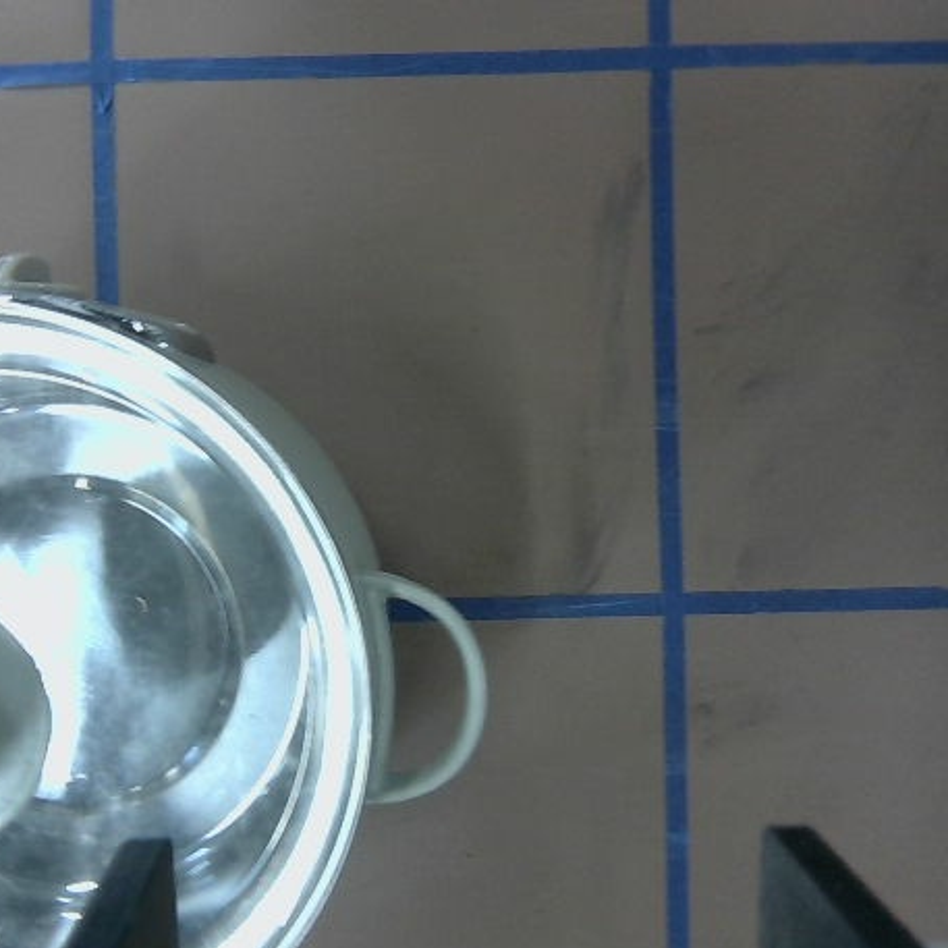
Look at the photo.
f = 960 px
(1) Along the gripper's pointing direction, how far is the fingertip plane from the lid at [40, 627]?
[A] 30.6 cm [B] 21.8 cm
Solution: B
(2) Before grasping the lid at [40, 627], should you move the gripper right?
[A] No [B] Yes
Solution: A
